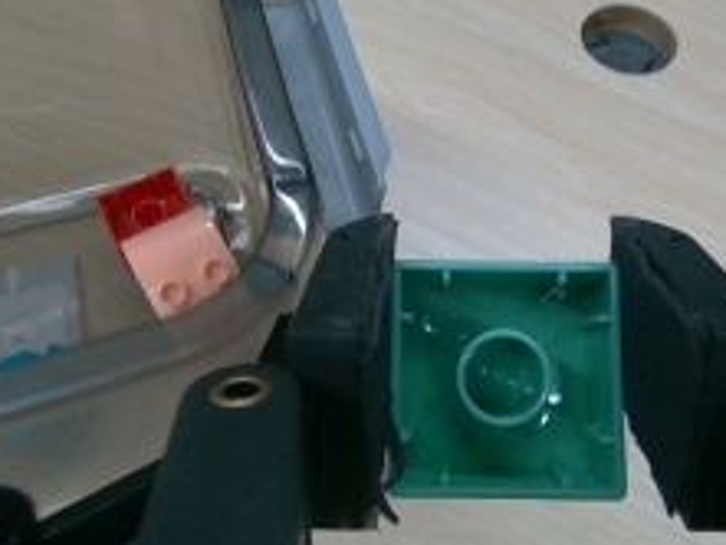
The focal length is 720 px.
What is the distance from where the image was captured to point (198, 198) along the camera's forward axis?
31.4 centimetres

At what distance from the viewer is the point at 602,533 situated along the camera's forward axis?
0.246 meters

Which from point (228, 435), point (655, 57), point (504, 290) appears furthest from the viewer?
point (655, 57)

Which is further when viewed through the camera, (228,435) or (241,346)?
(241,346)

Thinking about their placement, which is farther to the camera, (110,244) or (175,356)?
(110,244)

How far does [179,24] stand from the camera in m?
0.259

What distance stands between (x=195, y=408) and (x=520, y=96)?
0.297 meters

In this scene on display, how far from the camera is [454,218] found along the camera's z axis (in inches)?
12.03

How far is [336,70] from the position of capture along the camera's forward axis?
20.1cm

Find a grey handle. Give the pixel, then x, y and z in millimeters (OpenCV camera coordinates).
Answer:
[333,93], at (-8, -51, 204)

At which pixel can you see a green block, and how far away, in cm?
[504, 379], 9.3 cm

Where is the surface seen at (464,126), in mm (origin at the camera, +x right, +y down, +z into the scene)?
(48, -68, 328)

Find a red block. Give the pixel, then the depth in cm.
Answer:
(146, 208), 28.6 cm

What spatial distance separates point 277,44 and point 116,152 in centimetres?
12.6

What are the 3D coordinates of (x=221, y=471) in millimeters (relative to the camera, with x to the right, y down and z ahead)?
(-11, 16, 61)

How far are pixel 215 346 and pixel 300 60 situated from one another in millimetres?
105

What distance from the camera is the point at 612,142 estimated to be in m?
0.319

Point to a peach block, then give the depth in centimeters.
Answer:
[182, 267], 26.1 centimeters

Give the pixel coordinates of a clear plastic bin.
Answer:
(241,44)

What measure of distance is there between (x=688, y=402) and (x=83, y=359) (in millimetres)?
115

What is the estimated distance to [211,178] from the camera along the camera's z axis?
0.320 m

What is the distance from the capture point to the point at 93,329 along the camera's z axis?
0.955ft
